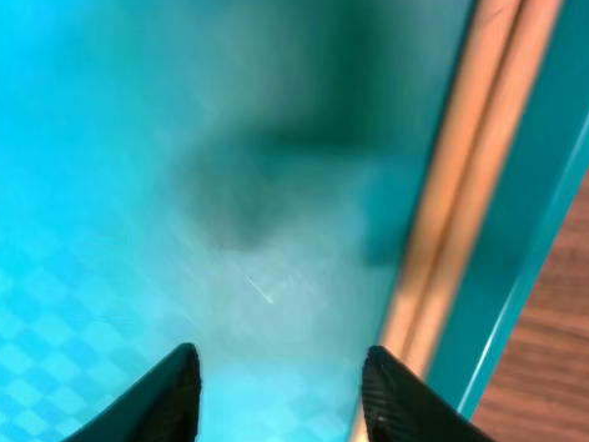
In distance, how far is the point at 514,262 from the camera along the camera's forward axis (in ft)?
0.338

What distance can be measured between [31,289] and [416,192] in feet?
0.416

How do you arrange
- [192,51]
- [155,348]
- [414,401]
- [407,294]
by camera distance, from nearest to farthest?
1. [414,401]
2. [192,51]
3. [407,294]
4. [155,348]

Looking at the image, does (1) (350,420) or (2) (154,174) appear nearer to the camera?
(2) (154,174)

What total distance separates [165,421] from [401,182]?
7.7 cm

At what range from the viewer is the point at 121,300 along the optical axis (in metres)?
0.132

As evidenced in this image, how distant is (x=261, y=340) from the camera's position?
0.134 metres

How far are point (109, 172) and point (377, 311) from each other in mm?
89

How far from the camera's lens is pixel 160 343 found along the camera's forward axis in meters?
0.141

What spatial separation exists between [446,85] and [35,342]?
15.8 centimetres

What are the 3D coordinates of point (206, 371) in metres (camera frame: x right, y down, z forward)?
(-0.031, 0.054, 0.143)

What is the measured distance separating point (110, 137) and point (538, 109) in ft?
0.348

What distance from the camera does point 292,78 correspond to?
0.319 feet

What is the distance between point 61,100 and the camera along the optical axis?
0.341ft

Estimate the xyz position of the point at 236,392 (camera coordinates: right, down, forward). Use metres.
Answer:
(-0.021, 0.062, 0.146)

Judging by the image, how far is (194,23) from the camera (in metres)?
0.093

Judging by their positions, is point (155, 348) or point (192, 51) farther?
point (155, 348)

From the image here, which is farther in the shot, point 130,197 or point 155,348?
point 155,348

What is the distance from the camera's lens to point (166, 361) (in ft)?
0.268

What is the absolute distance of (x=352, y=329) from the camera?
128 mm

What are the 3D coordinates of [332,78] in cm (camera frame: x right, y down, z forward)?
(0.9, -3.4, 9.7)

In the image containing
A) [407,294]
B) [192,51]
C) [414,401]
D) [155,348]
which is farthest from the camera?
[155,348]

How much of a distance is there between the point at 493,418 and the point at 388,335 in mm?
53
